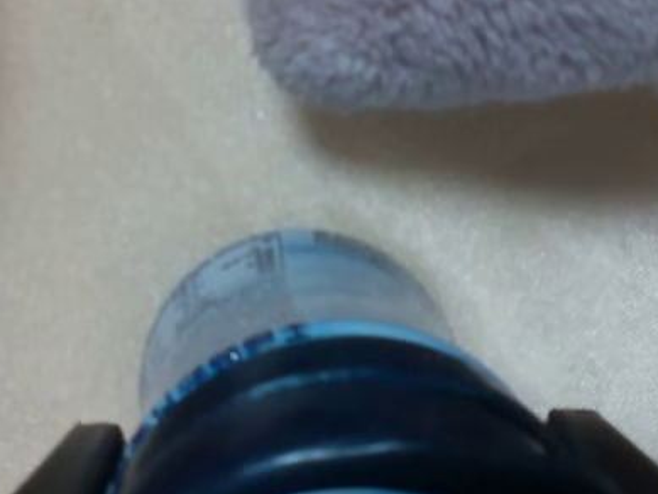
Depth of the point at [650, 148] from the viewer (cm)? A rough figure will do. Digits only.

16

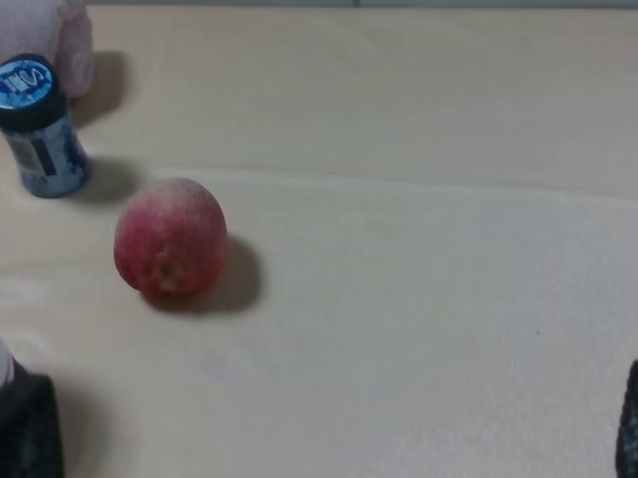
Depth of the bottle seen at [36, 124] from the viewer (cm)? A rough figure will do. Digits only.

47

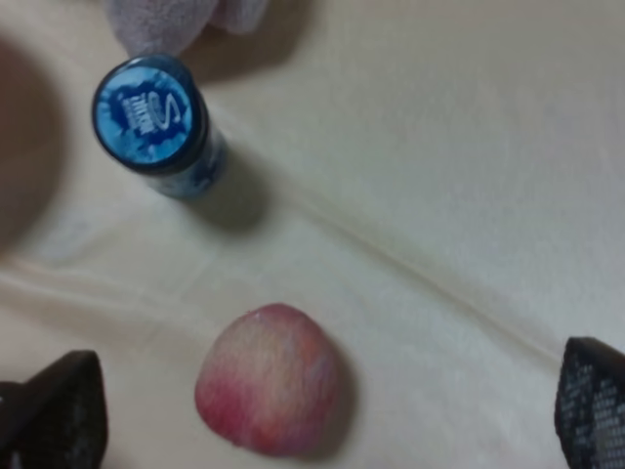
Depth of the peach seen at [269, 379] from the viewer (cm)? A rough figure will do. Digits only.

26

